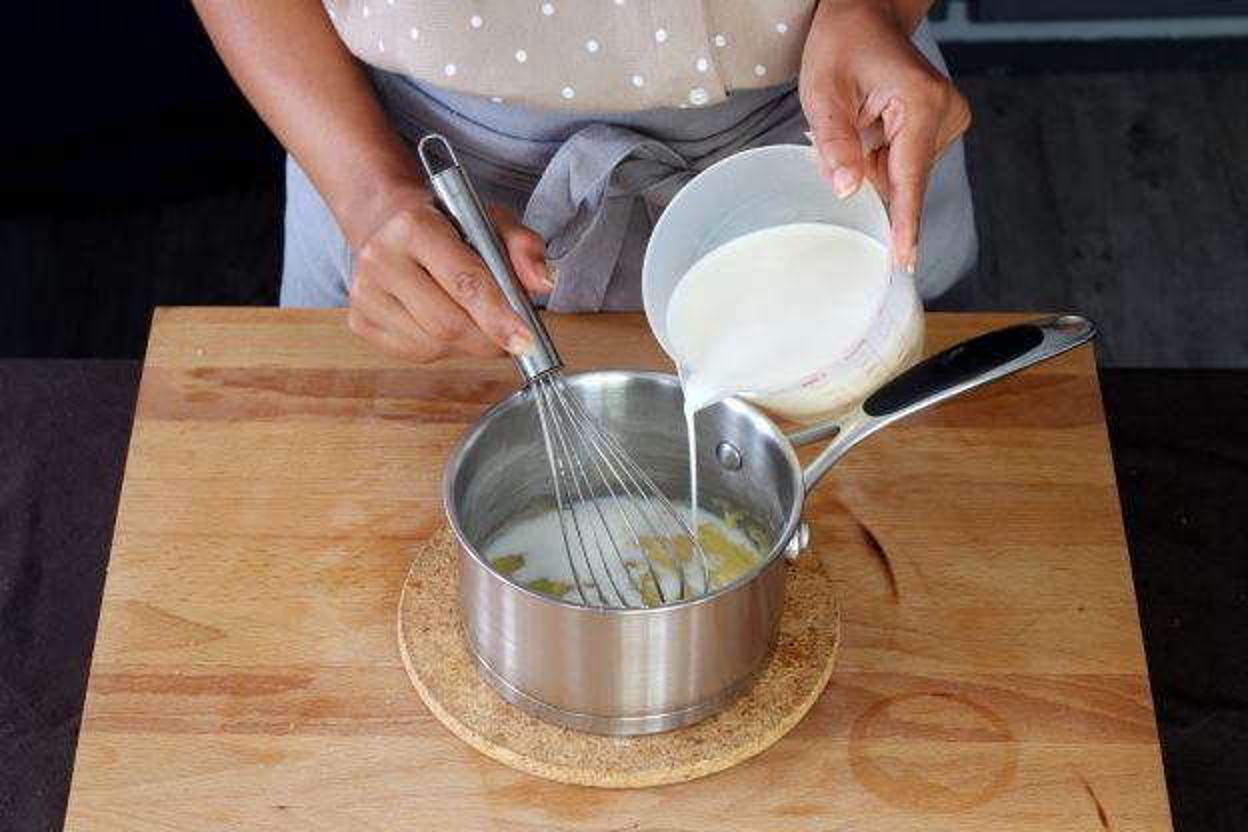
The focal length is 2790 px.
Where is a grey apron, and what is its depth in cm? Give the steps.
Position in the image: (601, 187)
Endpoints: (289, 193), (961, 175)
Span in pixels = sqrt((961 - 289)^2 + (193 - 175)^2) = 672 px
Physical span: about 34.4 cm
Distance from the camera = focal length * physical span / span in pixels = 2790 * 34.4 / 672 = 142.8 cm
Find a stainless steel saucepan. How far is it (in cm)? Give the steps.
Position in the image: (733, 479)
Endpoints: (475, 653), (1075, 317)
Span in pixels = sqrt((1075 - 475)^2 + (653 - 317)^2) = 688 px
Physical span: about 29.7 cm
Distance from the camera = focal length * physical span / span in pixels = 2790 * 29.7 / 688 = 120.4 cm
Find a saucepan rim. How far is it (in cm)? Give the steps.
Position in the image: (623, 611)
Endpoints: (443, 487), (803, 507)
Span in pixels = sqrt((803 - 443)^2 + (507 - 487)^2) = 361 px
Physical span: about 15.7 cm
Distance from the camera = focal length * physical span / span in pixels = 2790 * 15.7 / 361 = 121.3 cm
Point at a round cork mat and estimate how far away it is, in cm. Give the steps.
Position in the image: (611, 753)
Endpoints: (411, 677), (815, 697)
Span in pixels = sqrt((815 - 411)^2 + (697 - 677)^2) = 404 px
Physical span: about 17.7 cm
Distance from the camera = focal length * physical span / span in pixels = 2790 * 17.7 / 404 = 122.2 cm
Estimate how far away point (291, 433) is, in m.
1.35
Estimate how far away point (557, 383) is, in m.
1.23
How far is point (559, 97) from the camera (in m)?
1.36
